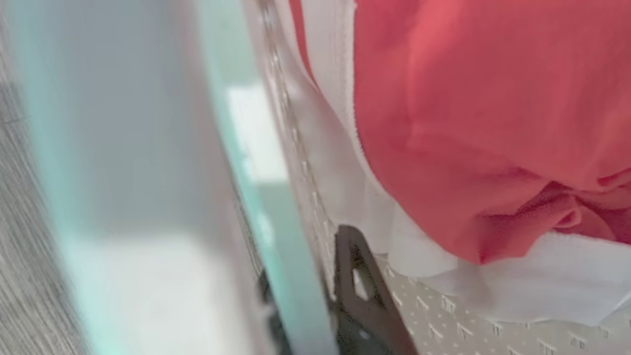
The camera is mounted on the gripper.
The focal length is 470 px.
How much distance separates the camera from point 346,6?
11.2 centimetres

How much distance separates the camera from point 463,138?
13.1 centimetres

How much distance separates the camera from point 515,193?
14.2 centimetres

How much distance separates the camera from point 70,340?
23.1 centimetres

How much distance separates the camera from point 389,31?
11.9 centimetres

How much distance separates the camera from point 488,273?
16.2 centimetres

